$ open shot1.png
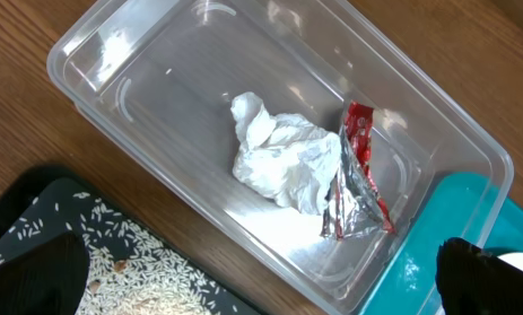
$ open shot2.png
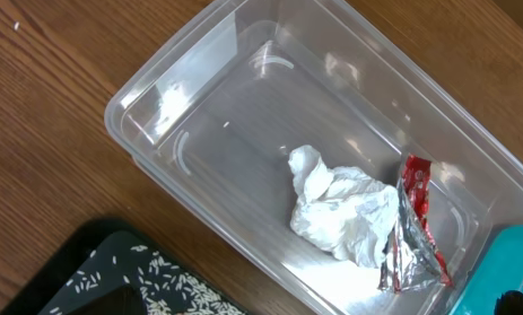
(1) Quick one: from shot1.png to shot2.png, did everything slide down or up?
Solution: Down.
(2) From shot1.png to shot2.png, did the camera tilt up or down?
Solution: Up.
